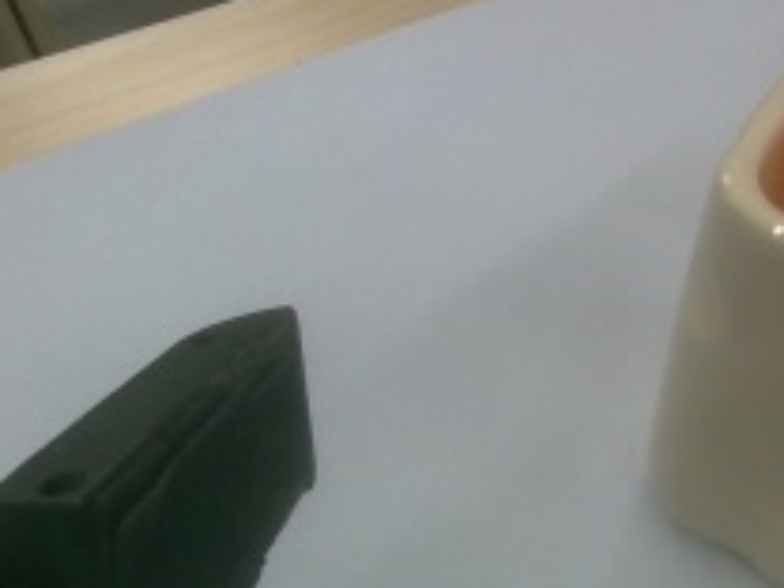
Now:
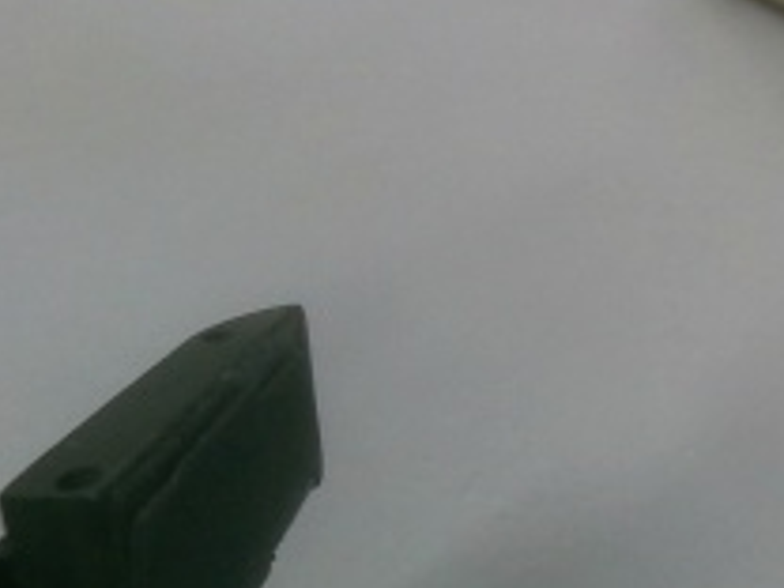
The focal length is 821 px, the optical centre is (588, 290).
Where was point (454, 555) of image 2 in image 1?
out of view
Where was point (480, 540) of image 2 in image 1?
out of view
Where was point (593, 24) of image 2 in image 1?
out of view
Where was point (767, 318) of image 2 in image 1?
out of view
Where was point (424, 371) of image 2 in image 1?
out of view
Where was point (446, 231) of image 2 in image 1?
out of view
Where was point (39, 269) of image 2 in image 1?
out of view
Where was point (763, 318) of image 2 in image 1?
out of view
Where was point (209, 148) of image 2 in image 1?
out of view
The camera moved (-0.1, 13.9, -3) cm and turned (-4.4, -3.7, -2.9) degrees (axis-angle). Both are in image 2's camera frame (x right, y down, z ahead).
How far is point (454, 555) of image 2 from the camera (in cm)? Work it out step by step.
Same point in image 1: out of view, so can't triangulate
Depth ~ 13.7 cm
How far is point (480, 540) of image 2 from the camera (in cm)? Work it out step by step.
Same point in image 1: out of view, so can't triangulate
Depth ~ 13.9 cm
